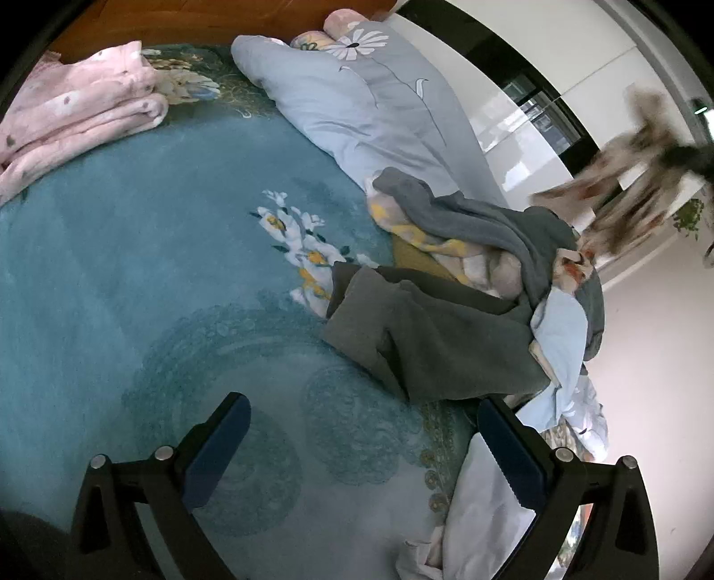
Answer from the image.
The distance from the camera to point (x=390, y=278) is 0.308 m.
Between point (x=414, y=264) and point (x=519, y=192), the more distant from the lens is point (x=519, y=192).
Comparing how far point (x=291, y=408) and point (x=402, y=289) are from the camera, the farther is point (x=402, y=289).
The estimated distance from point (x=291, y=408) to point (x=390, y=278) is 0.177 m.
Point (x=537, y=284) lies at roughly 0.288 m from the camera.
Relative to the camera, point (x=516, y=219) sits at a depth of 0.348 m.
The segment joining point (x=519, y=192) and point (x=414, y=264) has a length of 1.362 m.
